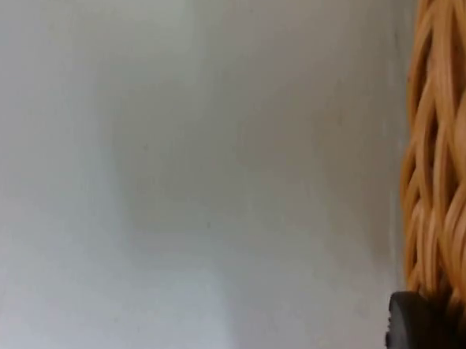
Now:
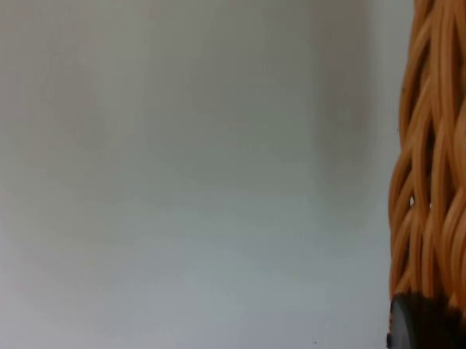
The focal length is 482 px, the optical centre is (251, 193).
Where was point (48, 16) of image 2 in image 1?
out of view
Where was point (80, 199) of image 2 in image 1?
out of view
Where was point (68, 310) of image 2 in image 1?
out of view
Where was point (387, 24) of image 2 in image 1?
out of view
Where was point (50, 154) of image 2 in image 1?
out of view
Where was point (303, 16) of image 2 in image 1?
out of view
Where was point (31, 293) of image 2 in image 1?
out of view
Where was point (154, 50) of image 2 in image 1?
out of view
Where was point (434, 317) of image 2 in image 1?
on the gripper
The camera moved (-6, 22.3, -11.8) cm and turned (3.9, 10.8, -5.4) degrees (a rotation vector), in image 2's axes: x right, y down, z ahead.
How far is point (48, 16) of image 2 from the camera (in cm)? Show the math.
Same point in image 1: out of view, so can't triangulate
Depth by eye ~ 21.8 cm
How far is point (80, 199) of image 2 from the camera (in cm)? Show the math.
Same point in image 1: out of view, so can't triangulate
Depth by eye ~ 24.1 cm
